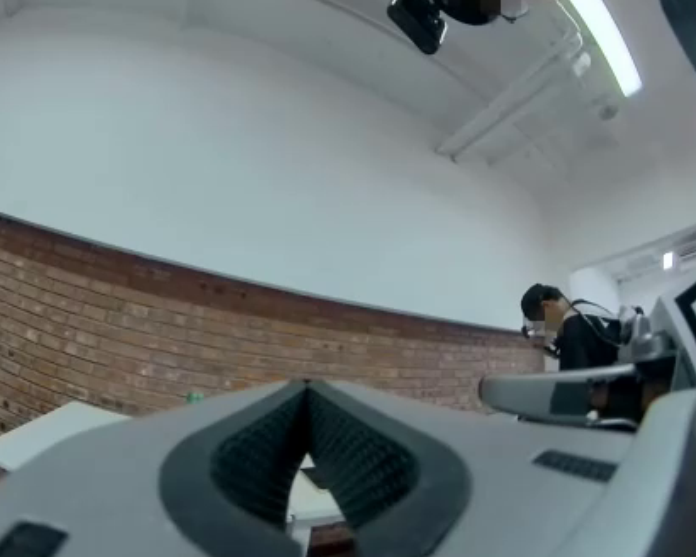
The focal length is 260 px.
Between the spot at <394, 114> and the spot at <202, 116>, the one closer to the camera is the spot at <202, 116>.
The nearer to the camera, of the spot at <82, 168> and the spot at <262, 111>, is the spot at <82, 168>.
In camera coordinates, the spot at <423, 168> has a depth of 1.79 m.
